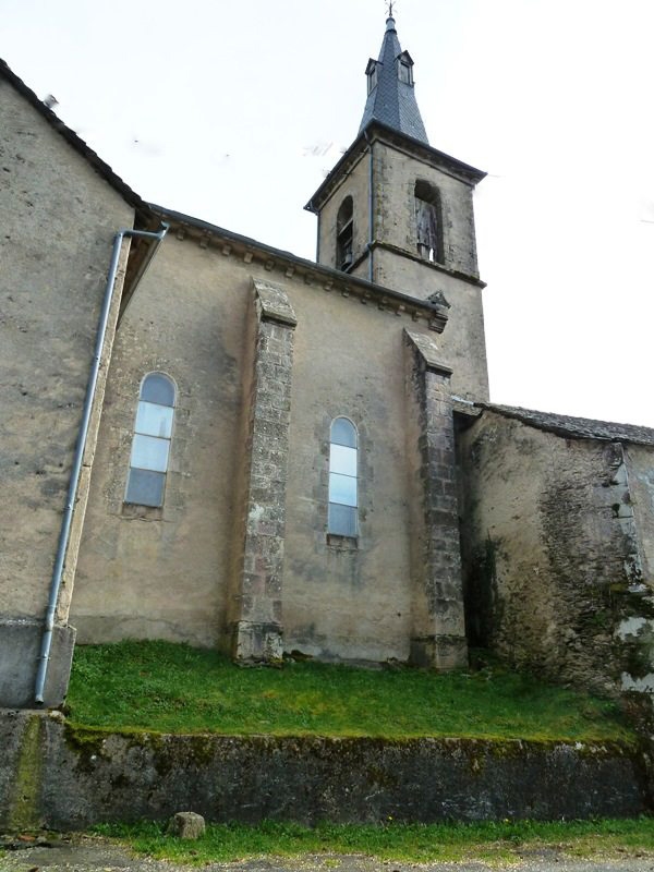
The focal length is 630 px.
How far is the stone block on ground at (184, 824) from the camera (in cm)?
549.2
